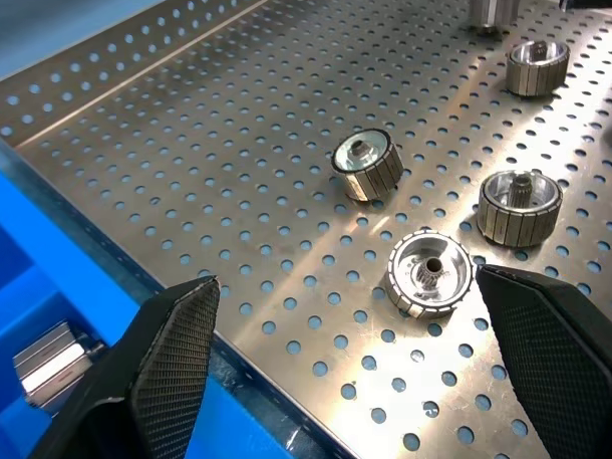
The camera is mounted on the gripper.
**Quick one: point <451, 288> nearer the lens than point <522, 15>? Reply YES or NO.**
YES.

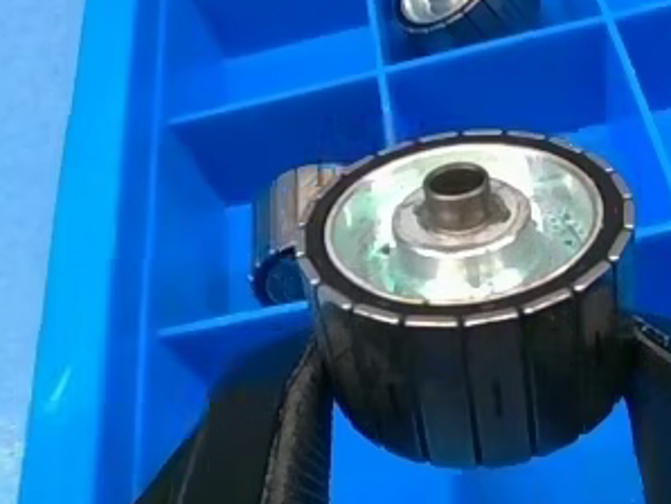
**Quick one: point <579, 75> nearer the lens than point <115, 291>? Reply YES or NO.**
NO.

